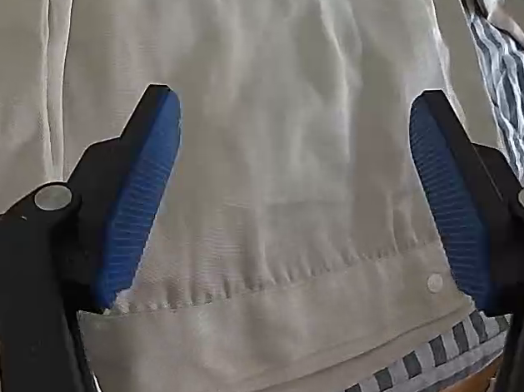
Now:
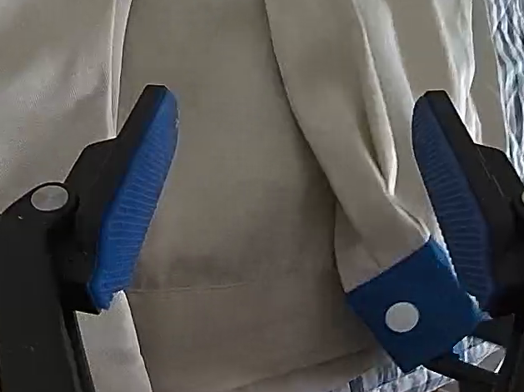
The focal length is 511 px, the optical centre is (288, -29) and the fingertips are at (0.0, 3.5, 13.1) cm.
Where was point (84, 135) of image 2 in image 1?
[26, 177]
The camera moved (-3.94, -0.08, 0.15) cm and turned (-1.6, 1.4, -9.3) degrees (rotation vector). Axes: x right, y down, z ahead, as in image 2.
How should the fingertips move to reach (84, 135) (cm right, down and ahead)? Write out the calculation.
Same point in image 1: (26, 177)
Lens distortion: too large to triangulate
Estimated depth: about 14.9 cm
Right of the camera: about -6.6 cm
Down from the camera: about 5.3 cm
Offset = (right, down, depth) - fingertips = (-6.6, 5.3, 14.9) - (0.0, 3.5, 13.1) = (-6.6, 1.8, 1.8) cm
Between the fingers? no
